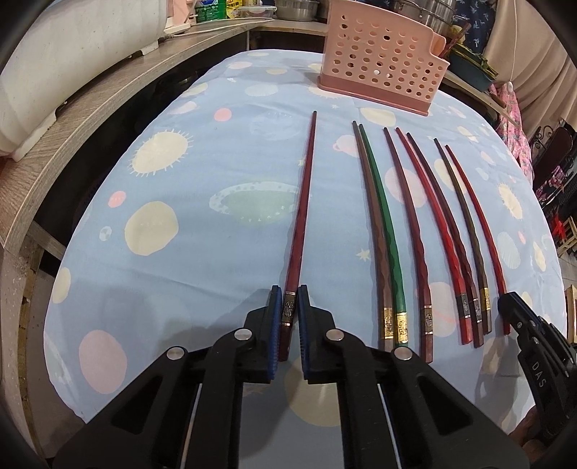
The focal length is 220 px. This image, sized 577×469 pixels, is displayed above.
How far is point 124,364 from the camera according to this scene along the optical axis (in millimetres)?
93

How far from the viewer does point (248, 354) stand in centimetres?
6.8

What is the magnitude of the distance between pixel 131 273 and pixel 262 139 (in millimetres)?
161

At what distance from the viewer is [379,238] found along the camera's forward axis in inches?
5.88

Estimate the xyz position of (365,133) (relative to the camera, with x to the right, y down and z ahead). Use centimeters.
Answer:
(8.3, -11.0, 21.5)

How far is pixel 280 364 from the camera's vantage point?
10.8cm

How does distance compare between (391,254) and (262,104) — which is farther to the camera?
(262,104)

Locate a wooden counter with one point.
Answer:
(83, 108)

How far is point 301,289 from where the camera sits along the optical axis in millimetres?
117

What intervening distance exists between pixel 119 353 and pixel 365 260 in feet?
0.58

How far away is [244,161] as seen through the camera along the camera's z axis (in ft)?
0.59

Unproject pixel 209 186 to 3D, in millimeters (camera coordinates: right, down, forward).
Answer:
(-62, -37, 164)

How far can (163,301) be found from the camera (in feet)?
0.39

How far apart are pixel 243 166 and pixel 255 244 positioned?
7.3 centimetres

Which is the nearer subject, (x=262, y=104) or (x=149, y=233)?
(x=149, y=233)

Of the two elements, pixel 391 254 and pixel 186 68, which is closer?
pixel 391 254

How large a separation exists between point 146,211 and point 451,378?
262mm

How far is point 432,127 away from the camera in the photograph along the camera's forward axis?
9.83 inches
